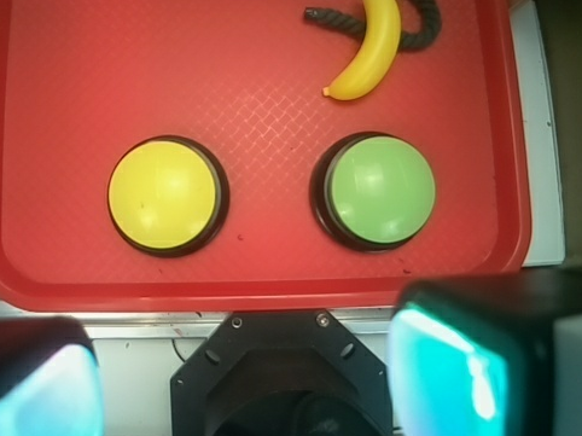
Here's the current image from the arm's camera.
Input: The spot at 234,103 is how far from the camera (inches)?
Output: about 11.7 inches
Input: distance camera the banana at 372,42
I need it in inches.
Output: about 11.0 inches
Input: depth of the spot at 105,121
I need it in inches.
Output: about 11.3 inches
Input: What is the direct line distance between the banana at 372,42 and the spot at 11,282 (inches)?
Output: about 12.4 inches
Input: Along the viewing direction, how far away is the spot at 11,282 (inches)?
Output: about 10.6 inches
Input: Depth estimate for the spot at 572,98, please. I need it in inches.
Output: about 12.4 inches
